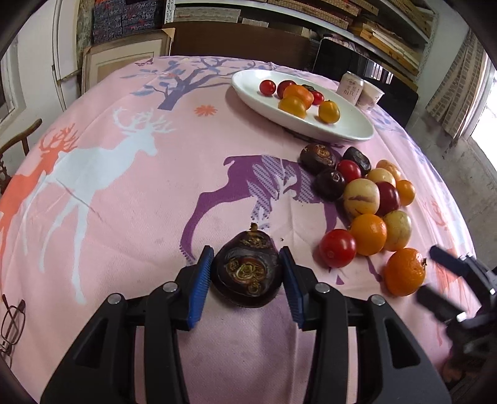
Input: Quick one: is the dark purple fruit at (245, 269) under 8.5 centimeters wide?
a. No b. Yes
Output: b
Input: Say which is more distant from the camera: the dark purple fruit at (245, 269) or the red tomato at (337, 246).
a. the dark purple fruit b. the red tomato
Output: b
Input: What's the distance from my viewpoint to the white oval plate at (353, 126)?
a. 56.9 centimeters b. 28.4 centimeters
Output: b
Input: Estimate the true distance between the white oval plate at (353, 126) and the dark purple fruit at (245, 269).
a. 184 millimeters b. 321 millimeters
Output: b
